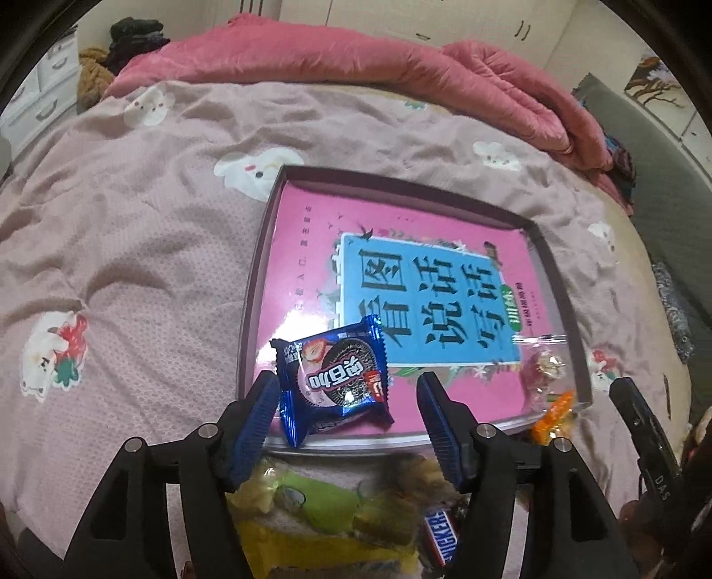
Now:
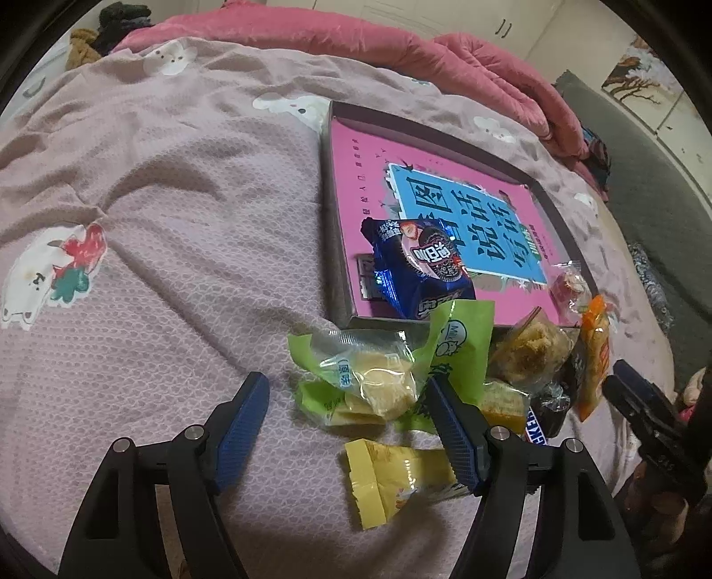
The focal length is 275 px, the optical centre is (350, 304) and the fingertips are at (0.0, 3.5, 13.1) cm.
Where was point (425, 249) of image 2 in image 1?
[328, 371]
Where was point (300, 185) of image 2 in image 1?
[236, 282]
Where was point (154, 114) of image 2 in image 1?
[121, 194]
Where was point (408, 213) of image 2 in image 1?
[347, 302]
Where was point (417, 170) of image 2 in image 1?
[376, 236]
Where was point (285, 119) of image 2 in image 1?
[227, 200]
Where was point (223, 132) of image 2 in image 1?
[169, 225]
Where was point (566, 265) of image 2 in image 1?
[546, 340]
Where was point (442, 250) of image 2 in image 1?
[353, 367]
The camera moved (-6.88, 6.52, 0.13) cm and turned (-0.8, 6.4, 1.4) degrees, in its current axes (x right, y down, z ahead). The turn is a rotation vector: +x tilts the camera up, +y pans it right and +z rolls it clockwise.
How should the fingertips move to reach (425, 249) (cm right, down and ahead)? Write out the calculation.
Same point in image 1: (328, 371)
Lens distortion: small
With the camera's turn undone = (328, 371) rotated by (0.8, -6.4, -1.4) degrees = (298, 369)
Parallax in x = 298 − 425 = -127 px
Pixels from centre = 298 − 350 = -52 px
Depth = (focal length × move right − pixels from centre × move ahead) / parallax = (275 × (-6.88) − (-52) × 0.13) / (-127) = (-1892 − (-6.76)) / (-127) = -1885.24 / (-127) = 14.8 cm
Right of the camera ≈ 4.2 cm
Down from the camera ≈ -3.1 cm
Offset = (right, down, depth) − fingertips = (4.2, -3.1, 14.8) − (0.0, 3.5, 13.1) = (4.2, -6.6, 1.7) cm
Between the fingers? no
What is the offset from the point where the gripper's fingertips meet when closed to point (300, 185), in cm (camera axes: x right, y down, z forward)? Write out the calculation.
Same point in image 1: (236, 282)
Lens distortion: small
With the camera's turn undone = (236, 282) rotated by (0.8, -6.4, -1.4) degrees = (197, 280)
Parallax in x = 197 − 300 = -103 px
Pixels from centre = 197 − 350 = -153 px
Depth = (focal length × move right − pixels from centre × move ahead) / parallax = (275 × (-6.88) − (-153) × 0.13) / (-103) = (-1892 − (-19.89)) / (-103) = -1872.11 / (-103) = 18.2 cm
Right of the camera ≈ -3.6 cm
Down from the camera ≈ -8.6 cm
Offset = (right, down, depth) − fingertips = (-3.6, -8.6, 18.2) − (0.0, 3.5, 13.1) = (-3.6, -12.1, 5.1) cm
Between the fingers? no
